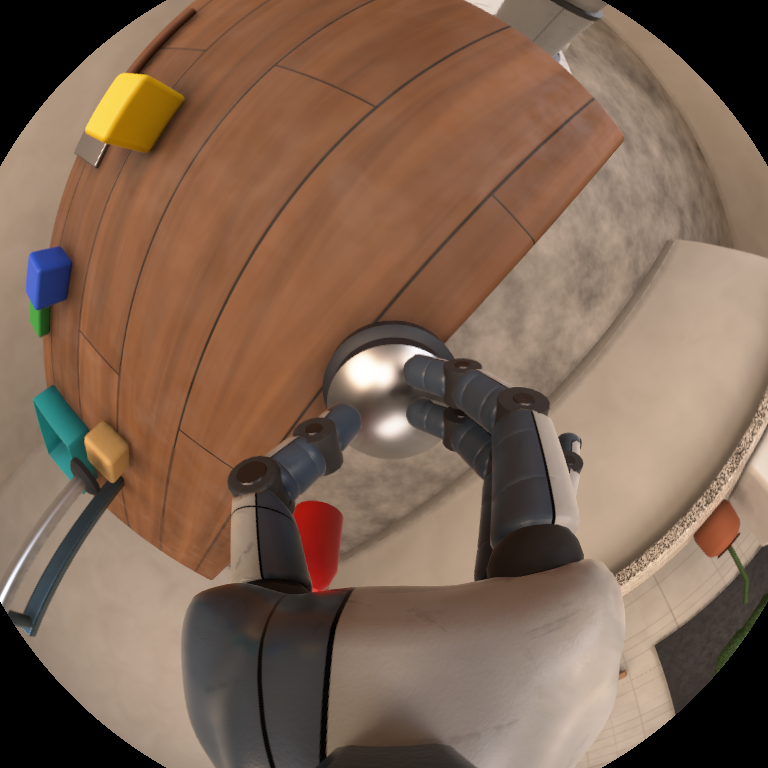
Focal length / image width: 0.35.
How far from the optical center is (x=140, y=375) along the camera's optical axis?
192mm

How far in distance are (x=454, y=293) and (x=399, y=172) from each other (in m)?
0.09

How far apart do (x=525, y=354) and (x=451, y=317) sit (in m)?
1.09

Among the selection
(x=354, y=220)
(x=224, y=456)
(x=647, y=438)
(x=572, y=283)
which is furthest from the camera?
(x=572, y=283)

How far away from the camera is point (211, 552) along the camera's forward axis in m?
0.35

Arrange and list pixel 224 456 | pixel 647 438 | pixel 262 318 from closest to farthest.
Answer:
pixel 262 318, pixel 224 456, pixel 647 438

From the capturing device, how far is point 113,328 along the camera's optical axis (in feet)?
0.55

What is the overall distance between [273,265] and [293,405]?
10.9 cm

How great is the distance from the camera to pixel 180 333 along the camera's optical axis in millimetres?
176

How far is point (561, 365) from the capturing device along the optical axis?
43.62 inches

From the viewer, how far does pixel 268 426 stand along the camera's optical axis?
0.22 m

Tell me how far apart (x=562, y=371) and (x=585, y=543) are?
0.82 m

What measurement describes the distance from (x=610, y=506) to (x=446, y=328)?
997 millimetres

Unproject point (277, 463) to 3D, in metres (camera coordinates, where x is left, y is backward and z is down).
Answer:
(0.040, -0.092, 0.030)

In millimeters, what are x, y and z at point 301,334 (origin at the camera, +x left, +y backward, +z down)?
(59, -181, -35)

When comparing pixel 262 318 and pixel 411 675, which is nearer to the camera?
pixel 411 675

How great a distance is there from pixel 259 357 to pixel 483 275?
0.17 meters

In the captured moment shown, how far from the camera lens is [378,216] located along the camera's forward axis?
0.15m

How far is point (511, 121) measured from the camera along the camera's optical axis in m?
0.11

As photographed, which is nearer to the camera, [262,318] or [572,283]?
[262,318]

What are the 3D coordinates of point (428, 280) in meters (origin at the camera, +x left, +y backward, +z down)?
(-0.029, -0.165, -0.068)

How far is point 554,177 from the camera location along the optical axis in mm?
125

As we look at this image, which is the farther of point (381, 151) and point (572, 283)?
point (572, 283)
